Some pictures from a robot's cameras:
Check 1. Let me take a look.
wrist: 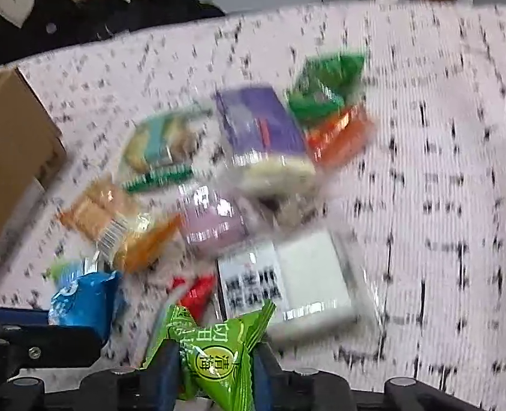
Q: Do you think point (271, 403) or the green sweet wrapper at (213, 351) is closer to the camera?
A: Point (271, 403) is closer.
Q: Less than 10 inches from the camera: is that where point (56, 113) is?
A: No.
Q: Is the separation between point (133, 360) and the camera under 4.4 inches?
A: No.
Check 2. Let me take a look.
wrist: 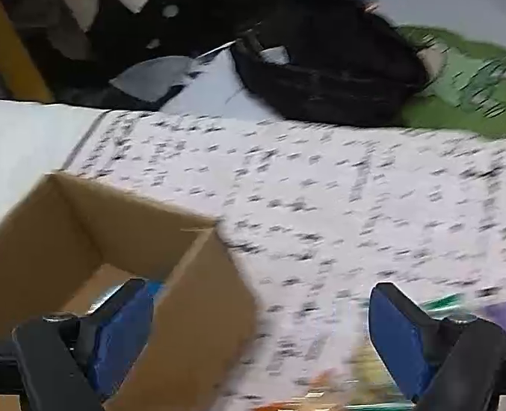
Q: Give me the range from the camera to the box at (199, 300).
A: The depth is 11.6 inches.
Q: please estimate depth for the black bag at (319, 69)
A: Looks like 40.5 inches.
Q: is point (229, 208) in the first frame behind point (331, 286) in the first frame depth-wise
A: Yes.
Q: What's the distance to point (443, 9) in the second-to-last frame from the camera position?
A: Around 13.1 inches.
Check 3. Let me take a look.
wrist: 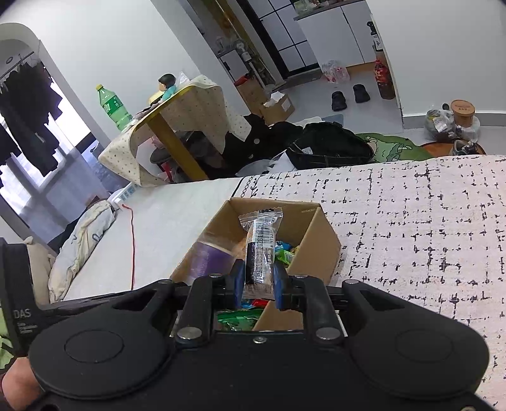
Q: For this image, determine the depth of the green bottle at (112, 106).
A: Roughly 29.8 inches from the viewpoint.
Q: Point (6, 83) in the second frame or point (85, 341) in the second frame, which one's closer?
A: Point (85, 341) in the second frame is closest.
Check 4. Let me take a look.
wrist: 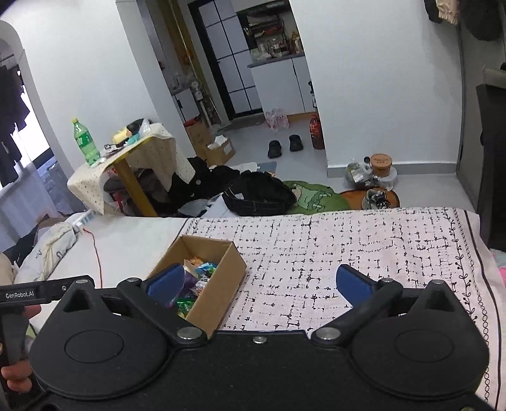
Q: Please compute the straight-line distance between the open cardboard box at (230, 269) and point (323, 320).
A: About 8.0 inches.
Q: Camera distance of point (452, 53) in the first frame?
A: The camera is 11.2 inches from point (452, 53) in the first frame.
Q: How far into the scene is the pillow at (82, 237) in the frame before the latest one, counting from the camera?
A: Roughly 31.8 inches.
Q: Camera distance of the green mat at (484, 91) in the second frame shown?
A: The green mat at (484, 91) in the second frame shown sits about 43.0 inches away.
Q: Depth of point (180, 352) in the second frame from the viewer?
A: Point (180, 352) in the second frame sits about 11.3 inches away.
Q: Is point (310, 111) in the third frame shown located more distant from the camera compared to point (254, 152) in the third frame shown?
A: Yes.
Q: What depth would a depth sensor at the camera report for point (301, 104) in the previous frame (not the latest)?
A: Maybe 78.5 inches.
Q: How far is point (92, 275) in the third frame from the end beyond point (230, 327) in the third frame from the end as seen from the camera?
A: Around 4.3 inches deeper.
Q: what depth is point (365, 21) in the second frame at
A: About 43.0 inches.
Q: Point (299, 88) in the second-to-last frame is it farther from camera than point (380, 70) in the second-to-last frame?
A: Yes.
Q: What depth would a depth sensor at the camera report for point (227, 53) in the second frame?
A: It's 46.6 inches away.
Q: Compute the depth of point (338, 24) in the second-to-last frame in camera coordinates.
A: It's roughly 64.7 inches from the lens.
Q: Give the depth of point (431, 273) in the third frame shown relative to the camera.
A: 8.3 inches.
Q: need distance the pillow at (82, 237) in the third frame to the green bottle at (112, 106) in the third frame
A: Just about 22.4 inches.
